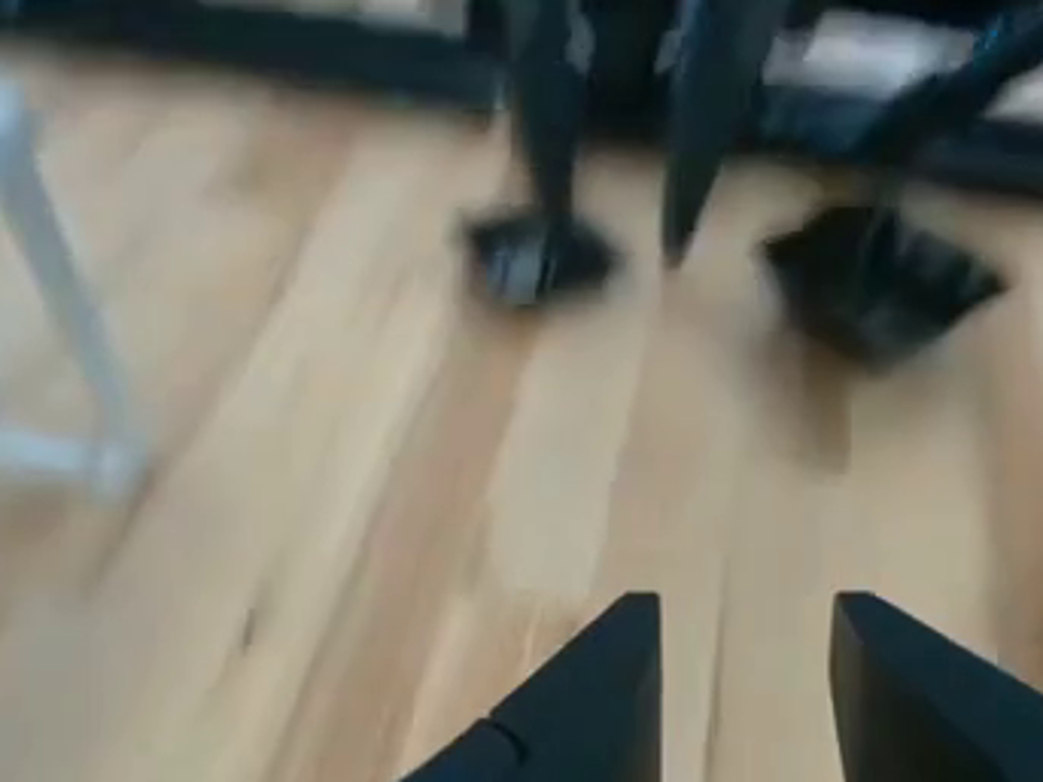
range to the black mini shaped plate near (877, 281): 17.5 inches
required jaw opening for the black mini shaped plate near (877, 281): 3.0 inches
